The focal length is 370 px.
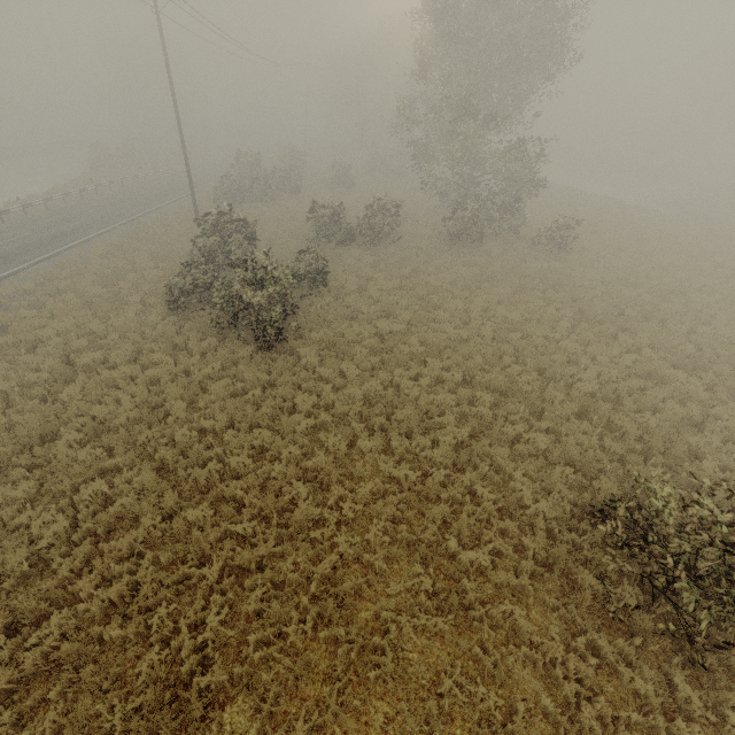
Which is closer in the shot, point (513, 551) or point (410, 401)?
point (513, 551)

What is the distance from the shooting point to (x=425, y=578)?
729 cm

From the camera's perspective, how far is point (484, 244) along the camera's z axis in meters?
24.4

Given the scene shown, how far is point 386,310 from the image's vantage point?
15758mm

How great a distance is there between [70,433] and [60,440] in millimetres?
268

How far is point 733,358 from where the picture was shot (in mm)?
13109

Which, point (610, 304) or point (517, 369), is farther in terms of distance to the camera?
point (610, 304)

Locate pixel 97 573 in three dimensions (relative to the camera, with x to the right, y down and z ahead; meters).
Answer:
(-5.17, 3.94, 7.02)

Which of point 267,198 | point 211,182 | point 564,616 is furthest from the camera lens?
point 211,182

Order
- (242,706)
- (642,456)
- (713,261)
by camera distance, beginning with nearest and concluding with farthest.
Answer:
(242,706) < (642,456) < (713,261)

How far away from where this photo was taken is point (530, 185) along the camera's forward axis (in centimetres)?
2369

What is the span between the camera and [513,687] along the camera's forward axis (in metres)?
5.95

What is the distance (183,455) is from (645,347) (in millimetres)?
16136

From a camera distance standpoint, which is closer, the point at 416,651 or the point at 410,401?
the point at 416,651

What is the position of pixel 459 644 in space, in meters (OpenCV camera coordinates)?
(1.59, 4.78, 6.33)

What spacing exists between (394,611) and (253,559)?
2876 millimetres

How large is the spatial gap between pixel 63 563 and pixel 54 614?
102 centimetres

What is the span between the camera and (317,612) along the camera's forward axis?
659cm

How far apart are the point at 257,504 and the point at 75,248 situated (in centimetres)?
2251

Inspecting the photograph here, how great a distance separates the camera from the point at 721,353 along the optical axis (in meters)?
13.6

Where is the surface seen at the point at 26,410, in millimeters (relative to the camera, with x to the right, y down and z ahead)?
(-9823, 1242, 10602)

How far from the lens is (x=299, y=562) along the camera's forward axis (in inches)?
294
